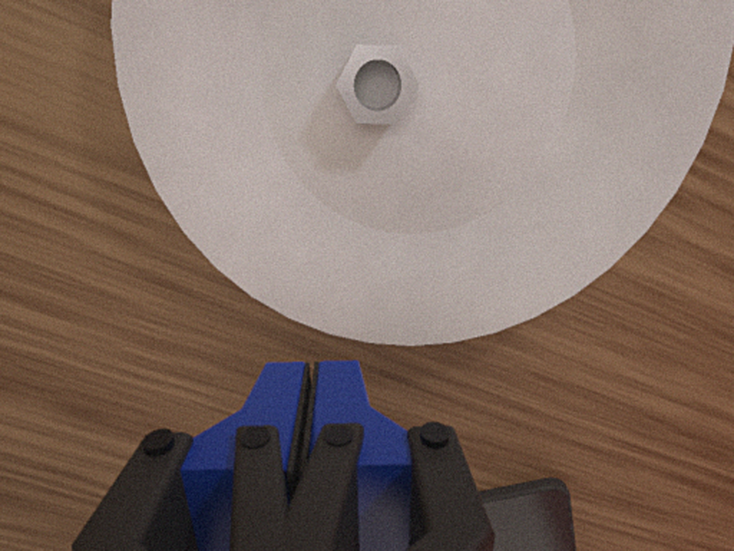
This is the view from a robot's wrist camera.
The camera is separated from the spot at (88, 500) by 26.8 centimetres.
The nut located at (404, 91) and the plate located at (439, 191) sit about 4.5 centimetres from each other.
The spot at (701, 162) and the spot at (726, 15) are 6.2 centimetres apart.
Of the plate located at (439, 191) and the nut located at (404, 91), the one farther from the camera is the plate.
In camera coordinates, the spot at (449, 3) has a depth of 16.5 centimetres.
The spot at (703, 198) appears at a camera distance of 20.1 centimetres.
